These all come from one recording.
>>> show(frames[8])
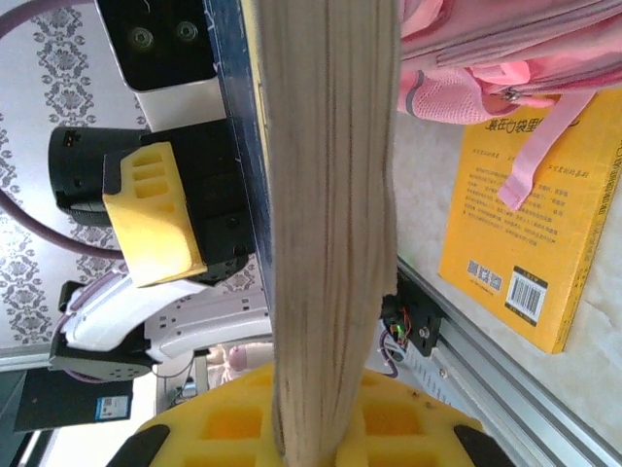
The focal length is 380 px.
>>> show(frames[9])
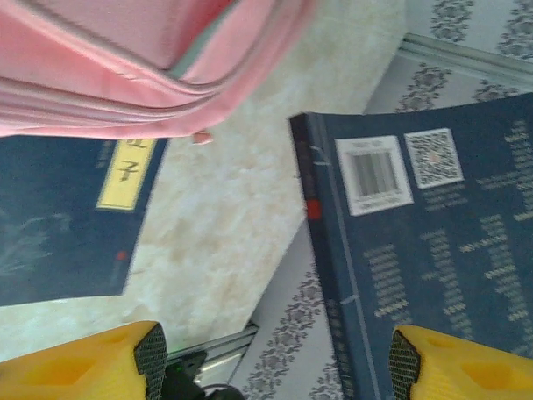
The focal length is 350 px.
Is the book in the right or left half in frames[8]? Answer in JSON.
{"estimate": "right"}
